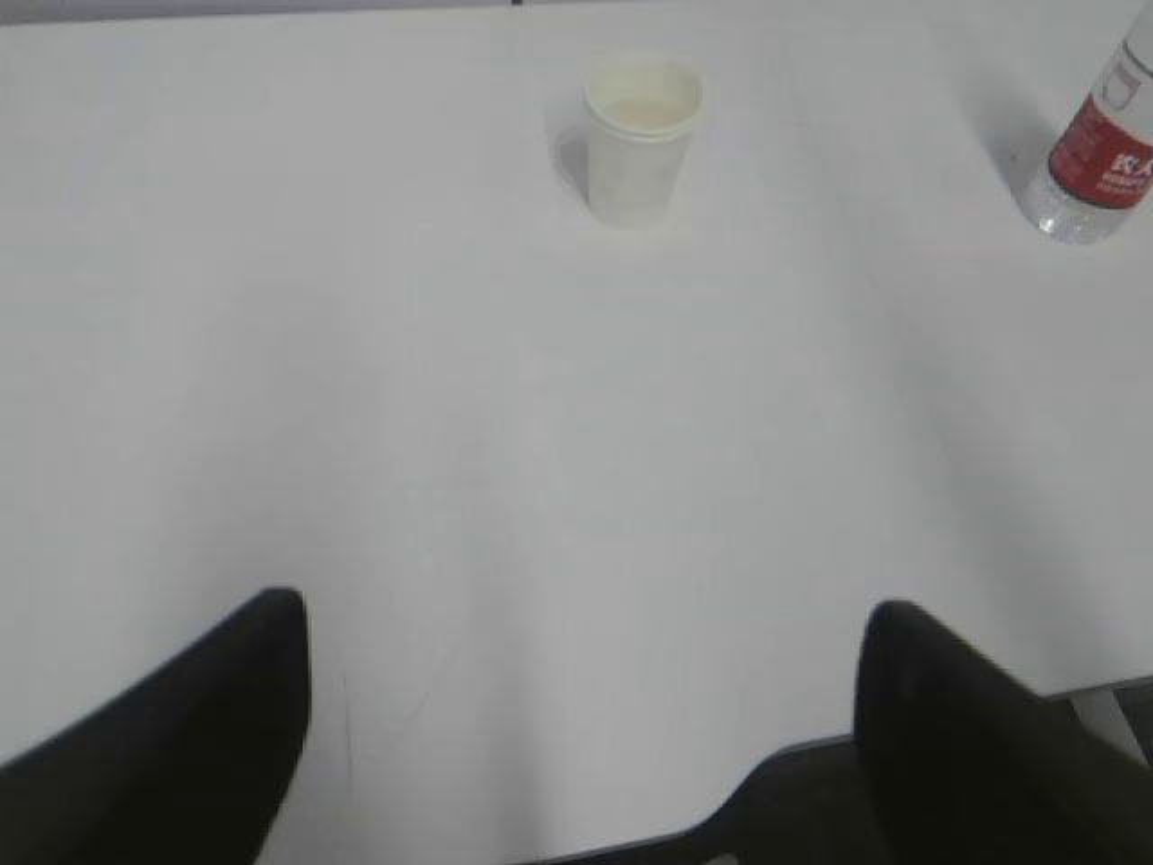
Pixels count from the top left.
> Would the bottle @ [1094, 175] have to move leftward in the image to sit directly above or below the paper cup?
yes
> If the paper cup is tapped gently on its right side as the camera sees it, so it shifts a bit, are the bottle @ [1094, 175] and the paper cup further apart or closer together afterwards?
further apart
